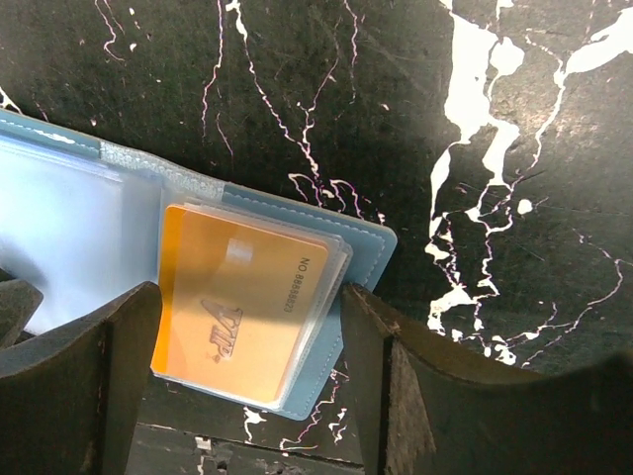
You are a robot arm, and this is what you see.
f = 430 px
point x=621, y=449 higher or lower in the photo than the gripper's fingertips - Lower
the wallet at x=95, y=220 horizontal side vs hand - Left
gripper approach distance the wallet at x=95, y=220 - 21mm
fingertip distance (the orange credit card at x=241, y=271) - 8mm
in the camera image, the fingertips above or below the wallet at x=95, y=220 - Below
